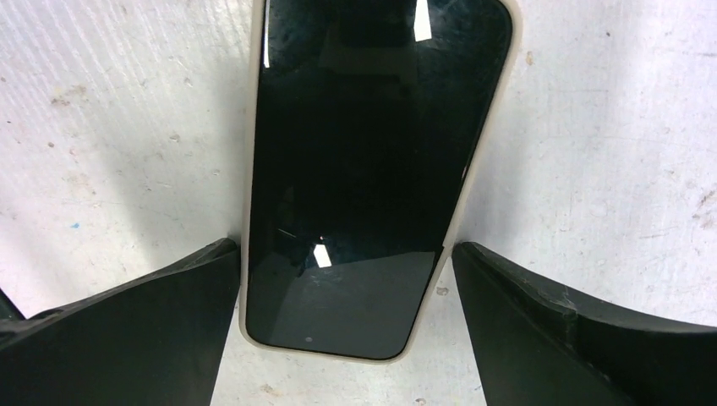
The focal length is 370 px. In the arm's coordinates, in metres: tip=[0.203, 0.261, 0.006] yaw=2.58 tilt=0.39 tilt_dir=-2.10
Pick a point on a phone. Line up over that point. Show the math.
Phone: at (374, 71)
Where the gripper would land: (348, 247)
Error right in the picture ≈ 0.008 m
Error up in the picture ≈ 0.069 m
Picture right, in the arm's axes = (cos(yaw), sin(yaw)) = (cos(2.58), sin(2.58)) = (-0.846, 0.533)
Picture up, in the arm's axes = (-sin(yaw), cos(yaw)) = (-0.533, -0.846)
Move = error right * picture right + error up * picture up = 0.008 * (-0.846, 0.533) + 0.069 * (-0.533, -0.846) = (-0.044, -0.054) m
New position = tip + move = (0.203, 0.261) + (-0.044, -0.054) = (0.159, 0.207) m
Length of the move = sqrt((-0.044)^2 + (-0.054)^2) = 0.070 m
Lined up already (within 0.02 m)? 0.070 >= 0.02, so no
